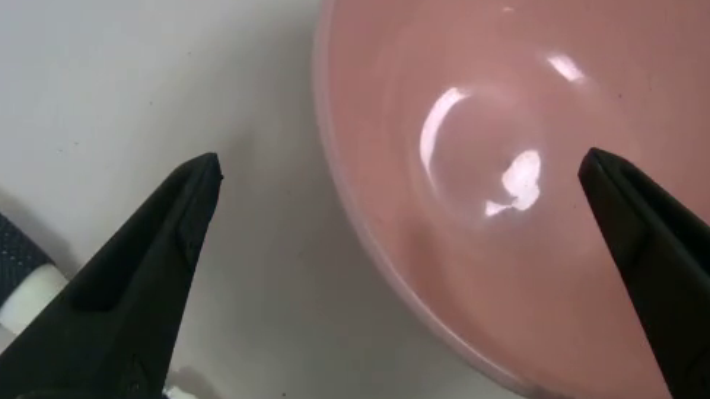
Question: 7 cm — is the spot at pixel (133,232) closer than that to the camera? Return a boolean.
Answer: false

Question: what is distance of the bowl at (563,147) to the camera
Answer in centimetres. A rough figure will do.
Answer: 18 cm

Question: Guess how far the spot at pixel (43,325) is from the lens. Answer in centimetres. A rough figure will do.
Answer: 8 cm

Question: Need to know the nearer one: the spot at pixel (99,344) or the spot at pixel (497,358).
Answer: the spot at pixel (99,344)

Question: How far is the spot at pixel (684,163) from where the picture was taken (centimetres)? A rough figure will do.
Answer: 16 cm

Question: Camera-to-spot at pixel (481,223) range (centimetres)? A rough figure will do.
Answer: 17 cm

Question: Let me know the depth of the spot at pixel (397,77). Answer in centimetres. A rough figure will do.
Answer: 16 cm

